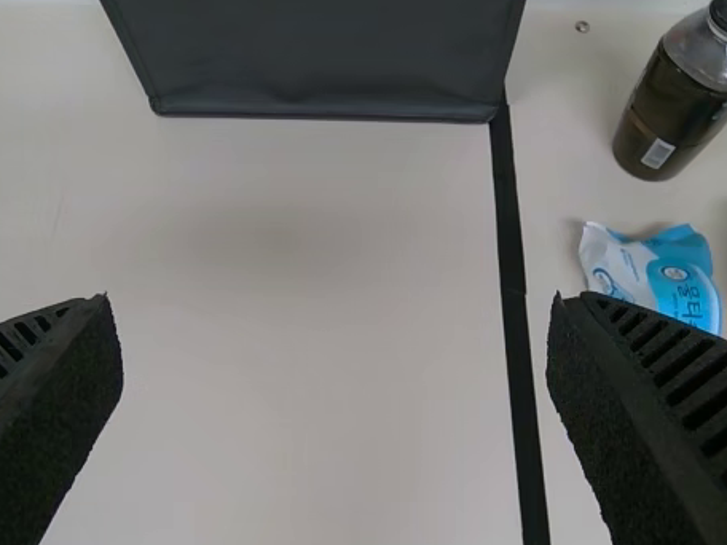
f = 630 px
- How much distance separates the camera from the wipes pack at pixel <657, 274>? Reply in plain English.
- 40.7cm, roughly.
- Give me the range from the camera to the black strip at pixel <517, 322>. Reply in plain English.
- 45.8cm from the camera.
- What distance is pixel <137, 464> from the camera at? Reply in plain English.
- I'd estimate 41.9cm.
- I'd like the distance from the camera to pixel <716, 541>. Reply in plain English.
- Roughly 6.2cm from the viewpoint.
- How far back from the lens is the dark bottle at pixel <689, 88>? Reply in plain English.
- It's roughly 41.1cm from the lens.
